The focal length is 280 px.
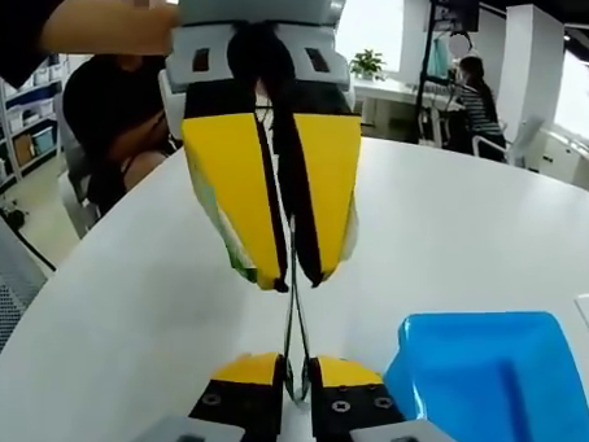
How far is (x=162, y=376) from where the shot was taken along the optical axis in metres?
0.138

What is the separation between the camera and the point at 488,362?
13.4cm

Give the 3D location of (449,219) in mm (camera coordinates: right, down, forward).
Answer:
(190, -3, 298)

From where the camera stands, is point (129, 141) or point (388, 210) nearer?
point (388, 210)

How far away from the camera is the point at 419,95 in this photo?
56.68 inches

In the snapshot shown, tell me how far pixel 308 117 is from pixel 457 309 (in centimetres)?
19.8

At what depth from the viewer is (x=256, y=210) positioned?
2.31 inches

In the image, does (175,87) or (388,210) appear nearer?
(175,87)

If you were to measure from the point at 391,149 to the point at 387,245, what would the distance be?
31.5 cm

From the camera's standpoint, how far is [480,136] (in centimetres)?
158.4

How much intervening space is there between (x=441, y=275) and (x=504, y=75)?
433.6 centimetres

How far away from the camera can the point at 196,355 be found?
15.4cm

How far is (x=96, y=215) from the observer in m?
0.769

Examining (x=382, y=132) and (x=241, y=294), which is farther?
(x=382, y=132)

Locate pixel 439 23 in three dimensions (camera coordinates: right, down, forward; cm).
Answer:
(89.4, -125.5, 120.8)

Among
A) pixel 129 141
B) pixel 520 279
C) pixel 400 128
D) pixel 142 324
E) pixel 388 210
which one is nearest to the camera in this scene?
pixel 142 324

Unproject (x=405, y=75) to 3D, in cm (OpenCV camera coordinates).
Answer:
(162.8, -217.9, 342.5)

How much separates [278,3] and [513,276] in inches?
12.09

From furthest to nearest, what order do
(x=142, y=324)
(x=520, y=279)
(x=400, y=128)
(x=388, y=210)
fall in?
(x=400, y=128) > (x=388, y=210) > (x=520, y=279) > (x=142, y=324)

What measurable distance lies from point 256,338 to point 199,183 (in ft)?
0.440

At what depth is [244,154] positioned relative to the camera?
0.064 meters

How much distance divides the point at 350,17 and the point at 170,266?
4.235 metres

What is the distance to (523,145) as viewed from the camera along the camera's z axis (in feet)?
4.446
